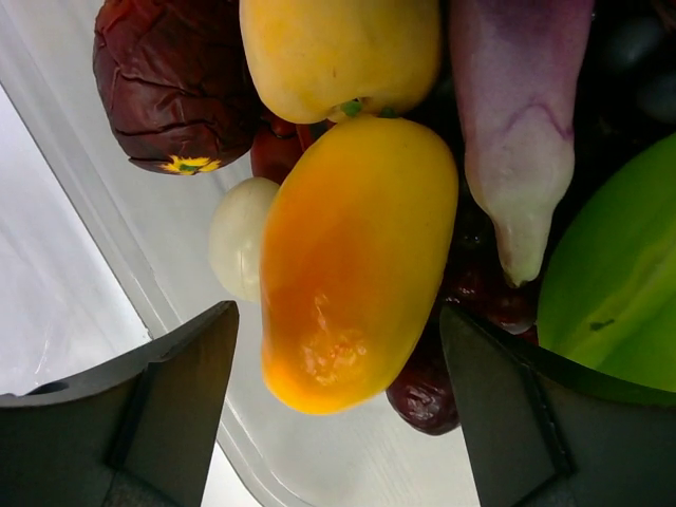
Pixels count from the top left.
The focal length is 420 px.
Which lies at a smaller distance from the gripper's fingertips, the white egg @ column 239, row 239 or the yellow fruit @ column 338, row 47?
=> white egg
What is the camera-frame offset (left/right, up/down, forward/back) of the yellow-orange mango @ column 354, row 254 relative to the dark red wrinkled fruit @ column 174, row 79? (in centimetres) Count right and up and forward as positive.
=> [+6.0, -5.9, -1.8]
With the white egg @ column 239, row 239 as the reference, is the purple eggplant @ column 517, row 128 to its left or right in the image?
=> right
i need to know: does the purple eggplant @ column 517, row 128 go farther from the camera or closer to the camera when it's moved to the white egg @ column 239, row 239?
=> farther
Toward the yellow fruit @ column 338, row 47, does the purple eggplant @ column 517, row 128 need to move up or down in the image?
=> up
